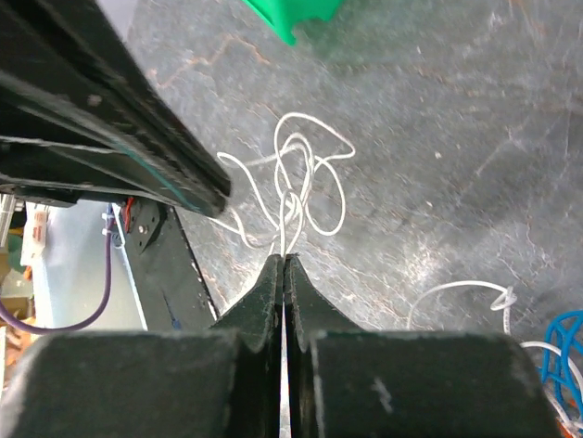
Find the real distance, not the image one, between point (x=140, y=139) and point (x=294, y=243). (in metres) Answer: 0.160 m
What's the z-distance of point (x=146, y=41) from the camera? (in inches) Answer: 19.0 in
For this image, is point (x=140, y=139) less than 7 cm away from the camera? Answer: No
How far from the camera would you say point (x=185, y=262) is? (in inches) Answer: 14.1 in
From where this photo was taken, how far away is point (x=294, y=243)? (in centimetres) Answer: 25.2 cm
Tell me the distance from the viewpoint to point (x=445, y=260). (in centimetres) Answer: 18.3 cm
